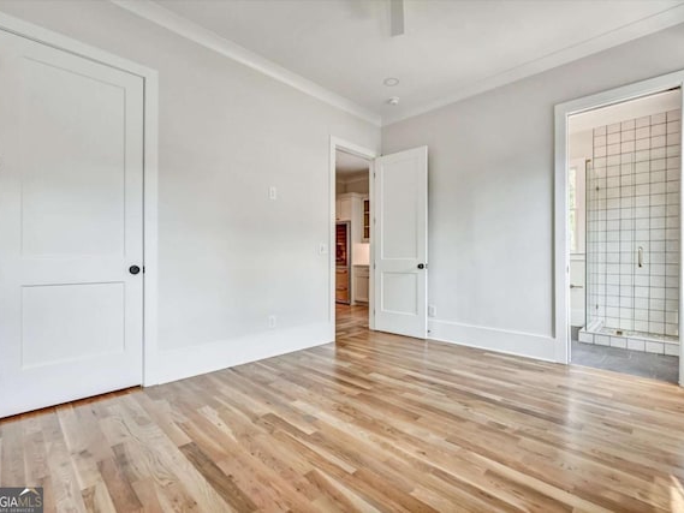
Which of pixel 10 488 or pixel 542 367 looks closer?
pixel 10 488

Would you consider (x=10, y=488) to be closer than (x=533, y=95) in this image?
Yes

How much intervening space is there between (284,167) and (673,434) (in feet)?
12.0

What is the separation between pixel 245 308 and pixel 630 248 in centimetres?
481

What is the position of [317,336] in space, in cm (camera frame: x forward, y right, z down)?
(385, -28, 94)

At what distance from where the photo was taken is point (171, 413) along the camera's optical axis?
2.17m

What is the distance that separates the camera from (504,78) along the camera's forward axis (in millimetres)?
3482

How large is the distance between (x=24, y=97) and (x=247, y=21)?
65.0 inches

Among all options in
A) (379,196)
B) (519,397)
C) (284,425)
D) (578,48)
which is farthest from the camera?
(379,196)

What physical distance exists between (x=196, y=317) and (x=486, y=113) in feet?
12.1

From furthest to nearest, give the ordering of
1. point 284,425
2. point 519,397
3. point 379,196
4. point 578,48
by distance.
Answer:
point 379,196, point 578,48, point 519,397, point 284,425

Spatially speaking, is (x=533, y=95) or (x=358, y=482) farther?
(x=533, y=95)

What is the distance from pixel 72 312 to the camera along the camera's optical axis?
2.35m

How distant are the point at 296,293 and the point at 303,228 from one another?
737mm

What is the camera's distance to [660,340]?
3536 millimetres

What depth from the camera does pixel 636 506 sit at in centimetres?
131

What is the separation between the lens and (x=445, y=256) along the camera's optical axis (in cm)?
404

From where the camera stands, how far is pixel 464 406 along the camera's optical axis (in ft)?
7.32

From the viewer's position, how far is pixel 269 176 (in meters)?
3.43

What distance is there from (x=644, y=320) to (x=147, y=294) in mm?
5548

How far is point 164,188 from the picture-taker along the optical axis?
270 centimetres

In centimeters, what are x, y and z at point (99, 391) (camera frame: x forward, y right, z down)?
(244, -176, 98)

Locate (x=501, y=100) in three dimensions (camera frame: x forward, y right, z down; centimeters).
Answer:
(355, 176, -172)
